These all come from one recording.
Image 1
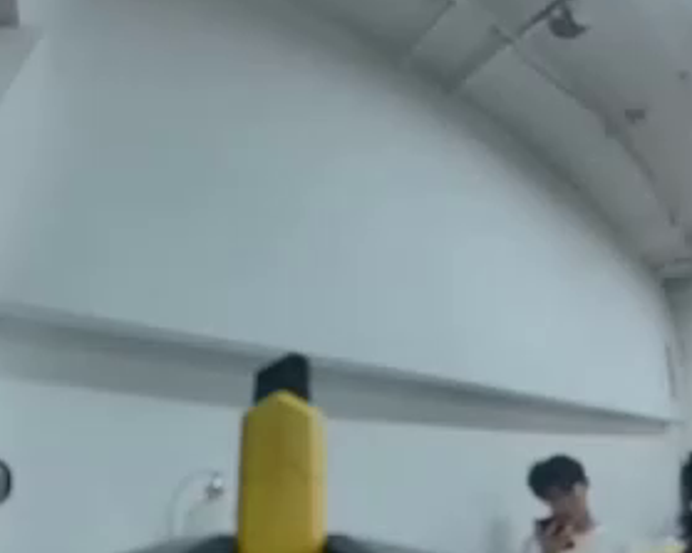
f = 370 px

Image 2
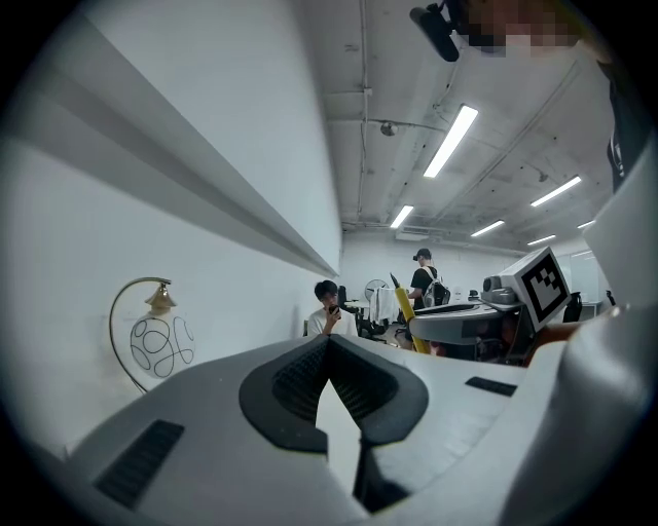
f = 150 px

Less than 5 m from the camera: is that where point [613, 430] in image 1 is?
Yes.
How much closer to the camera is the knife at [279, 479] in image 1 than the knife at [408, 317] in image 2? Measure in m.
0.07 m.
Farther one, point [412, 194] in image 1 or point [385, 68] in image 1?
Point [385, 68] in image 1.
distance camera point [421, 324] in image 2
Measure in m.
0.16 m.
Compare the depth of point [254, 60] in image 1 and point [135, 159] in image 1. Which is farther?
Point [254, 60] in image 1.
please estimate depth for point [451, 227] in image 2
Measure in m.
4.05 m.
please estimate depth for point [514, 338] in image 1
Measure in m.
1.57 m.
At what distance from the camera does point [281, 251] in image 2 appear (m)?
1.10 m.
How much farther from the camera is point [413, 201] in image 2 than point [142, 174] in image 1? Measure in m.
2.57 m.
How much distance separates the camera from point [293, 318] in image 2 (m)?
1.42 m.
